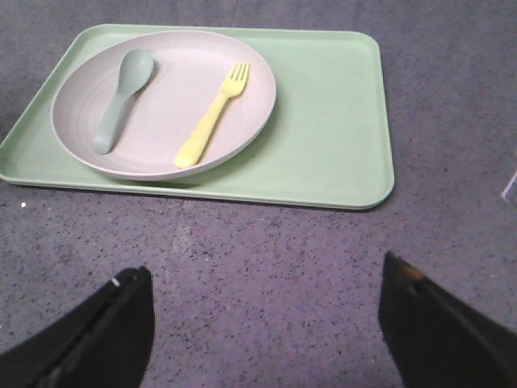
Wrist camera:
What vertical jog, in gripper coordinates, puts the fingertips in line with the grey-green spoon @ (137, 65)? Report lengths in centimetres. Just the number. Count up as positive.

3.8

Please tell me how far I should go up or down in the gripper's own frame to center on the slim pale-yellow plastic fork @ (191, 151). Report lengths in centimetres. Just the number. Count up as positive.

-3.2

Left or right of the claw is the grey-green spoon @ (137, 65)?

left

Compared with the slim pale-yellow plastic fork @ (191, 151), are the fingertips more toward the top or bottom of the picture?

bottom

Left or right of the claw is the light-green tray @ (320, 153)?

right

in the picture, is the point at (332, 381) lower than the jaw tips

yes

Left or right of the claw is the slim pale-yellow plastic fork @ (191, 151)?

left

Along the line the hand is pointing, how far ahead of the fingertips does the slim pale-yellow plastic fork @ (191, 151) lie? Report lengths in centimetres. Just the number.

26.5

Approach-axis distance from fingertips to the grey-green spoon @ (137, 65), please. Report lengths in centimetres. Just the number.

37.8

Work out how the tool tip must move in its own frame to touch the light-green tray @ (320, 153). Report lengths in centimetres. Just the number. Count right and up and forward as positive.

[5.7, -3.5, 26.9]

